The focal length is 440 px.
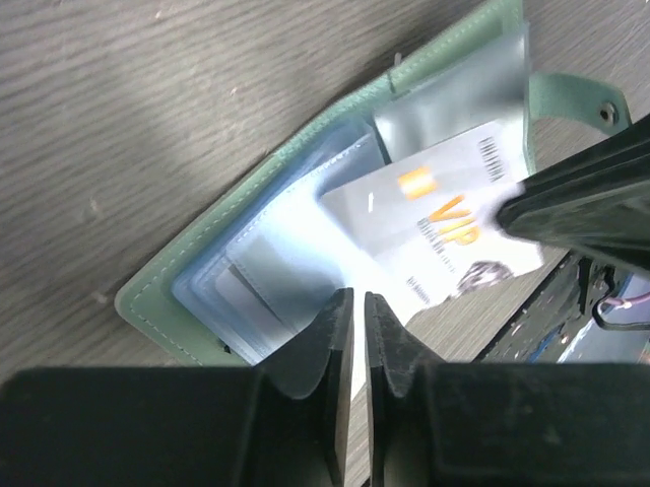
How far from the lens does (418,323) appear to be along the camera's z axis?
0.210 m

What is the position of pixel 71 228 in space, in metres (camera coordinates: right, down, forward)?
(-0.057, -0.003, 0.103)

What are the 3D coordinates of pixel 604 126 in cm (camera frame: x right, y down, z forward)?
(10.4, -4.4, 15.3)

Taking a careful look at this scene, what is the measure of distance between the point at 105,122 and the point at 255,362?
7.8 cm

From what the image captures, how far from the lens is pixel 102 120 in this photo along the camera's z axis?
0.100m

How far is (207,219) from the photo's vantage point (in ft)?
0.396

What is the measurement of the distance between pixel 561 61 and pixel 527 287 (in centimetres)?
14.2

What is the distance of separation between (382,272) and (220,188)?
0.064 meters

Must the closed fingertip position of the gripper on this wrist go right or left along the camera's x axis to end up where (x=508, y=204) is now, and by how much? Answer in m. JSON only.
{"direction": "right", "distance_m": 0.048}

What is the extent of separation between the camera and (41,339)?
0.352ft

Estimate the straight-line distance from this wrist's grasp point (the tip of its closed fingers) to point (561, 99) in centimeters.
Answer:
11.2

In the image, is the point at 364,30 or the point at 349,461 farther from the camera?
the point at 349,461

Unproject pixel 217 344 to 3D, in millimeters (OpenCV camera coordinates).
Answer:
(-32, 30, 134)

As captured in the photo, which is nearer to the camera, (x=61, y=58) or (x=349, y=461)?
(x=61, y=58)

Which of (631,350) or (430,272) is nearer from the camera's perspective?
(430,272)

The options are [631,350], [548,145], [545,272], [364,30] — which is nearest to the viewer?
[364,30]

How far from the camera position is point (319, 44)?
0.126 meters

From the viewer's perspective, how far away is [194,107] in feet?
0.363

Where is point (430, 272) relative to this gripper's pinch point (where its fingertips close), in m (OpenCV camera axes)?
(0.028, -0.008, 0.008)

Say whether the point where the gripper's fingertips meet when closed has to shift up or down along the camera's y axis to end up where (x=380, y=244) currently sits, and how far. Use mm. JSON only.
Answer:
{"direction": "up", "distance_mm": 19}

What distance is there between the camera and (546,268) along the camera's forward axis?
29.3 centimetres

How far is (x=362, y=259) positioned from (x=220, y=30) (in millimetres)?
80

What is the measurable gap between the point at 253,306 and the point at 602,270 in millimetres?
338

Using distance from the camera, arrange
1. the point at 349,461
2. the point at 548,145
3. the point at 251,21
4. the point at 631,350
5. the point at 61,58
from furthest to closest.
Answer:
1. the point at 631,350
2. the point at 548,145
3. the point at 349,461
4. the point at 251,21
5. the point at 61,58

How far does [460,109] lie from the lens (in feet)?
0.463

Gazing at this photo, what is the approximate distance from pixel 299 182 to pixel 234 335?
48 millimetres

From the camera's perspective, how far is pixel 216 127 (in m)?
0.116
